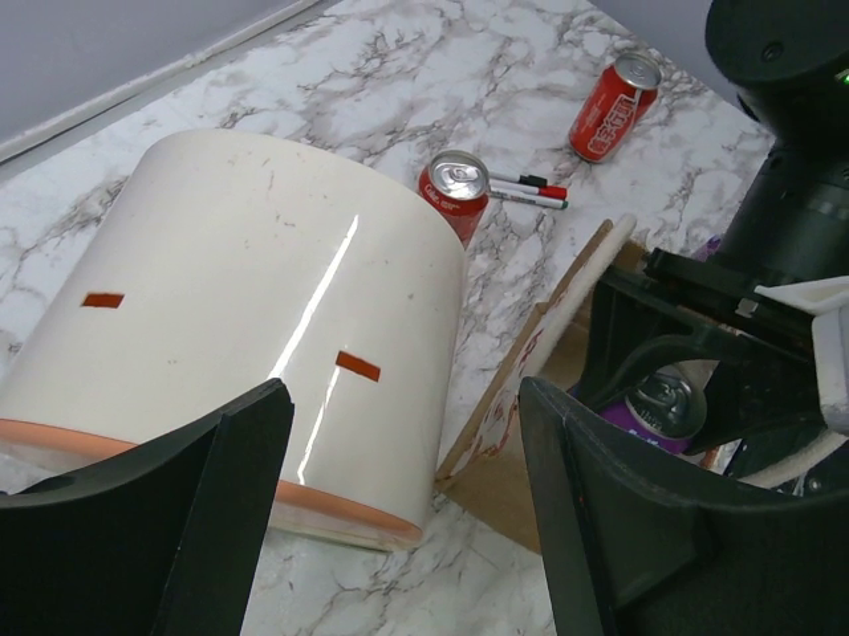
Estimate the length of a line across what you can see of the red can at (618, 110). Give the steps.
True size ≈ 5.7 cm
Opposite edges: (593, 90), (634, 122)
Size in the image = √((634 − 593)² + (122 − 90)²) = 52 px
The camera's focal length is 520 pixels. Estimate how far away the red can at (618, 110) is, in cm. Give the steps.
Depth = focal length × true size / size in the image = 520 × 5.7 / 52 = 57.0 cm
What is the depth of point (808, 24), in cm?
15.6
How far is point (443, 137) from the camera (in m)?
0.61
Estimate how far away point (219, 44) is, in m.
0.61
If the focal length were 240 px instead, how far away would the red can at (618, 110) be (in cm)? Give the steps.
Depth = focal length × true size / size in the image = 240 × 5.7 / 52 = 26.3 cm
